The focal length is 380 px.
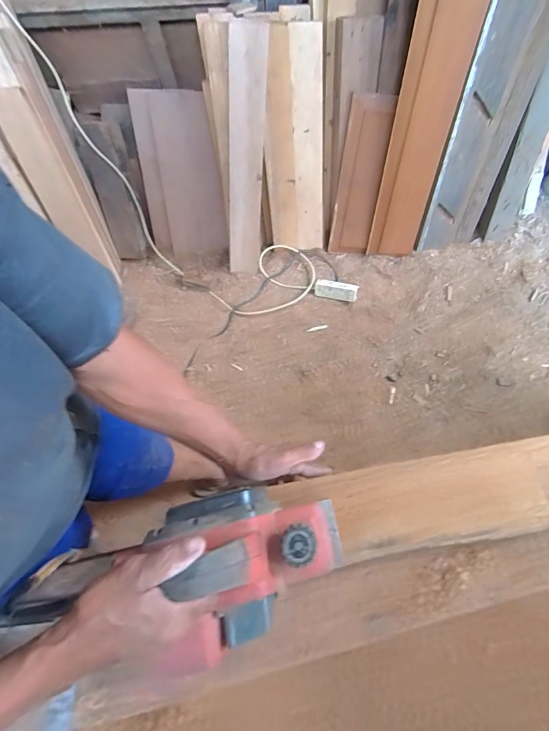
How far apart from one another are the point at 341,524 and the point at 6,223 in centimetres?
48.4

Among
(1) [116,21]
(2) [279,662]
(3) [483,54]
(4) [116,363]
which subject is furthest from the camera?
(1) [116,21]

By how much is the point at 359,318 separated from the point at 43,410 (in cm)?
119.9

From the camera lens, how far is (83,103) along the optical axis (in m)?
1.268

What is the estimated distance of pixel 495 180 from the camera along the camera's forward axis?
129.1 cm

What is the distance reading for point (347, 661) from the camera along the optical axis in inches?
30.12

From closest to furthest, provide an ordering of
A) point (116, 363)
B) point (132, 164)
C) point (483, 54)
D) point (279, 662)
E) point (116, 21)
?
point (116, 363)
point (279, 662)
point (483, 54)
point (116, 21)
point (132, 164)

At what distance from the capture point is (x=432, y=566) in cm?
55.3

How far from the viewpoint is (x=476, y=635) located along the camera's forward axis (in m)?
0.725

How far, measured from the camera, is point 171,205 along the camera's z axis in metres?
1.432

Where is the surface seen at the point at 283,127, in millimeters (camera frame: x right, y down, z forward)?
(33, -769, 1108)

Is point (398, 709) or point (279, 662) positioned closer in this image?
point (279, 662)

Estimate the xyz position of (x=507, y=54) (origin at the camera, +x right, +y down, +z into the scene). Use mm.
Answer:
(692, -928, 922)

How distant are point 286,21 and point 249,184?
0.466 metres

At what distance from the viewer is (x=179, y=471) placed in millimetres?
1019

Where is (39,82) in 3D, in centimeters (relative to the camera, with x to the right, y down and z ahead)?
(-66.5, -82.4, 106.0)

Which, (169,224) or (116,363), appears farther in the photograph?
(169,224)

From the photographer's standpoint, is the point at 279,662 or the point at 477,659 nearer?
the point at 279,662

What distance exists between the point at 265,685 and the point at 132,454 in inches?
19.26

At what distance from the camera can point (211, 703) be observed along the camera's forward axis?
2.635 feet

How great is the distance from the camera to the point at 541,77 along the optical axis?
0.986 metres

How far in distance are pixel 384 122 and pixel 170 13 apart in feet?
2.336

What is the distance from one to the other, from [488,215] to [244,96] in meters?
1.079
